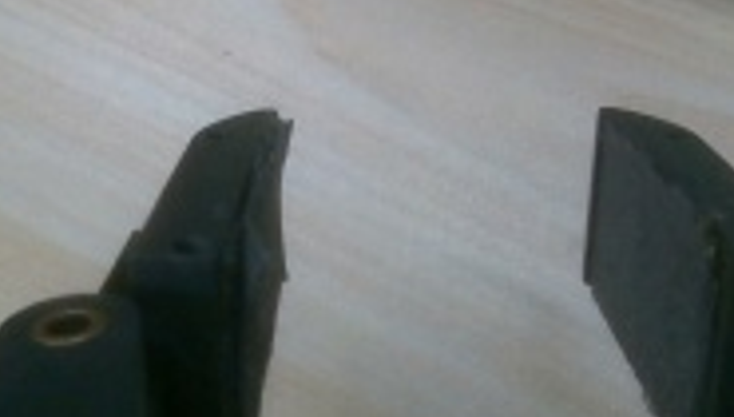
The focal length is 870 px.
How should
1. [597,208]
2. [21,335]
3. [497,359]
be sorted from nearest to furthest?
[21,335], [597,208], [497,359]

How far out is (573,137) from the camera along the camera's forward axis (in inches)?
6.03

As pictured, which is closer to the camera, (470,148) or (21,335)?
(21,335)

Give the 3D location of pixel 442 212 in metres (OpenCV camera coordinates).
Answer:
(0.013, 0.000, 0.152)

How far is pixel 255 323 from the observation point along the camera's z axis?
0.084 m

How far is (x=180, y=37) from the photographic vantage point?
16.6 cm

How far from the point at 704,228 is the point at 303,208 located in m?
0.087

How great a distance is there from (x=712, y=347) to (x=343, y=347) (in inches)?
3.15

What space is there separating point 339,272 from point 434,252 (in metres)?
0.017

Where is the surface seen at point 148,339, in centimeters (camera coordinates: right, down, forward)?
(-1.8, 1.1, 7.3)

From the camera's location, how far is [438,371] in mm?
145

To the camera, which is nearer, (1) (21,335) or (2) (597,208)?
(1) (21,335)

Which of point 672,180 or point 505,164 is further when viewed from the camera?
point 505,164

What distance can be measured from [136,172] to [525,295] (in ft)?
0.240

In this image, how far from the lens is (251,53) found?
164 millimetres

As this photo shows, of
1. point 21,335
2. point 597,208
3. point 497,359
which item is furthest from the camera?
point 497,359

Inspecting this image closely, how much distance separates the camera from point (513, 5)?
16.1 cm

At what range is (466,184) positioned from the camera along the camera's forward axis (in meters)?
0.153

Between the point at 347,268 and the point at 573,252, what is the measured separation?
0.126 feet

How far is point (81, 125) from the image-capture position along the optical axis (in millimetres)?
163

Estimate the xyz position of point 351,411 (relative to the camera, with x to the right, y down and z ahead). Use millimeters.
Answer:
(-3, 33, 145)

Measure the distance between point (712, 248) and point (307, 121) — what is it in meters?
0.095

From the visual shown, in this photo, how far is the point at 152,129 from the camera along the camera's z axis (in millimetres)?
162
